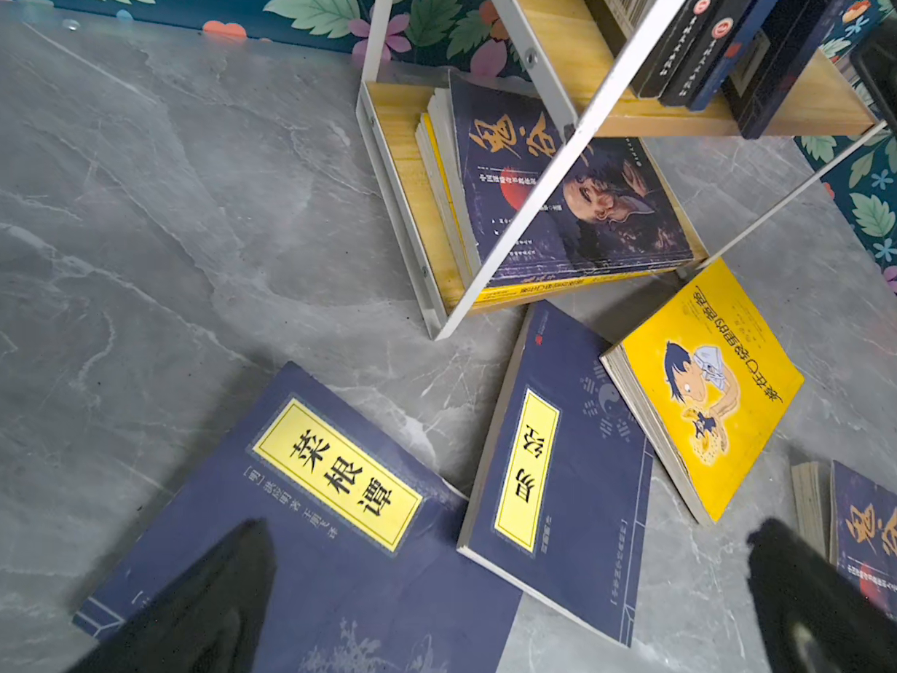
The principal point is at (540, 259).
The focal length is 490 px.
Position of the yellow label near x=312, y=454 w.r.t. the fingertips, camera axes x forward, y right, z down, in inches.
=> 6.7, -4.3, 1.7
